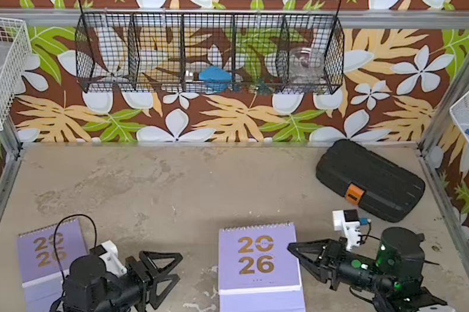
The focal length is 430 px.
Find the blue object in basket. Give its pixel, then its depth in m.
(217, 80), 0.956 m
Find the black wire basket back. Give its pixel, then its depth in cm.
(135, 45), 98.8 cm
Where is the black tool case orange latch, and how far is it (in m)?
(385, 189), 1.061 m
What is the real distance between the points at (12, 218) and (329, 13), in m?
0.890
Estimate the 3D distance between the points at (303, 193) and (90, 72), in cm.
61.0
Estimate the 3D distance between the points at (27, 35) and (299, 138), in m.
0.765
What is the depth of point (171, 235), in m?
1.053
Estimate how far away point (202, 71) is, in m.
1.005
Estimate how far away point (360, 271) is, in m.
0.737
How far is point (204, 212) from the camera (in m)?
1.086
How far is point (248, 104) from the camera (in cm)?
116.7
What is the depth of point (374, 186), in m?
1.061
